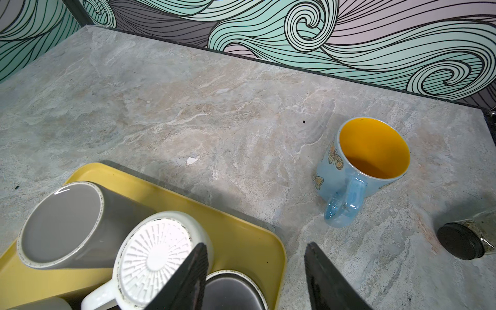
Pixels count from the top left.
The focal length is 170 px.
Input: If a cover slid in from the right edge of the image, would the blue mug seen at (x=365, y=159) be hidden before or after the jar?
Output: After.
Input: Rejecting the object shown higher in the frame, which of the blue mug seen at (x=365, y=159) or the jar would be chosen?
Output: The jar.
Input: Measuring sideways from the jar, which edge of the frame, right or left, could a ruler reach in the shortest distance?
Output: Right.
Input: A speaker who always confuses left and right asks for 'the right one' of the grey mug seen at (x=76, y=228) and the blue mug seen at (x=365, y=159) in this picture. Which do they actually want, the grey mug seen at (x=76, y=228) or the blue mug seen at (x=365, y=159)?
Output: The grey mug.
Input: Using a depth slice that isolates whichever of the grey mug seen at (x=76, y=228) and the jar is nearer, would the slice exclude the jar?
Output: Yes.
